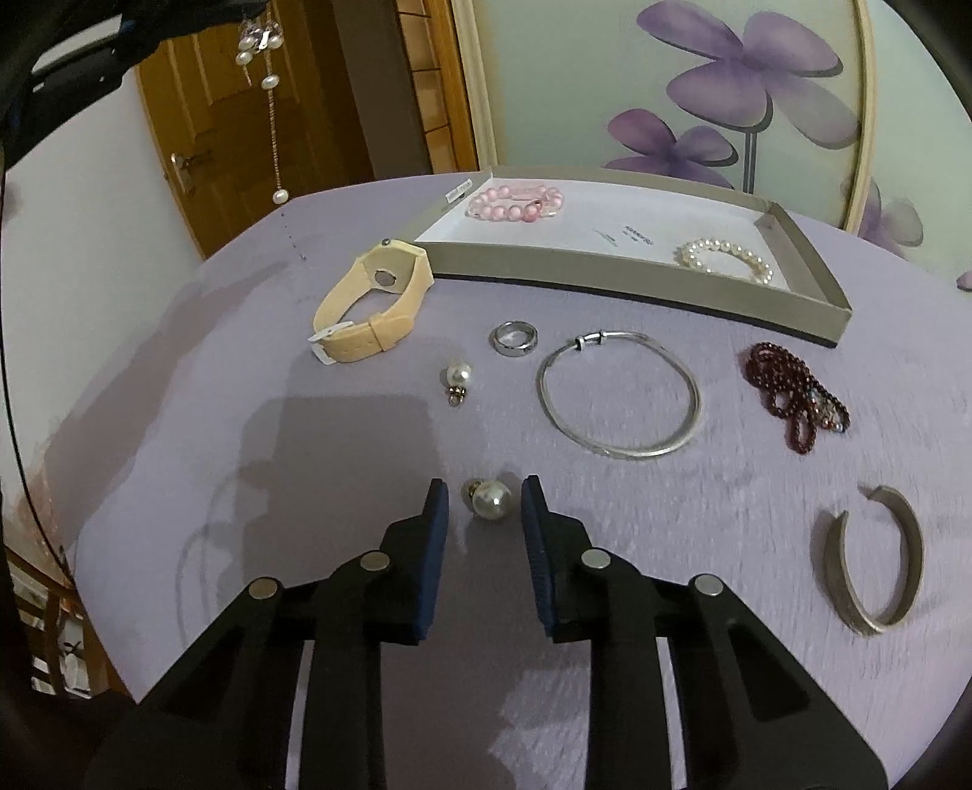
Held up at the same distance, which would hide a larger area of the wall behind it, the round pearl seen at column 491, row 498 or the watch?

the watch

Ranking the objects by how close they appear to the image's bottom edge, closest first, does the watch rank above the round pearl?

no

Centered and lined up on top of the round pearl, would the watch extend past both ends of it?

yes

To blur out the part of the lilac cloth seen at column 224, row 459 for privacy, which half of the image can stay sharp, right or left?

right

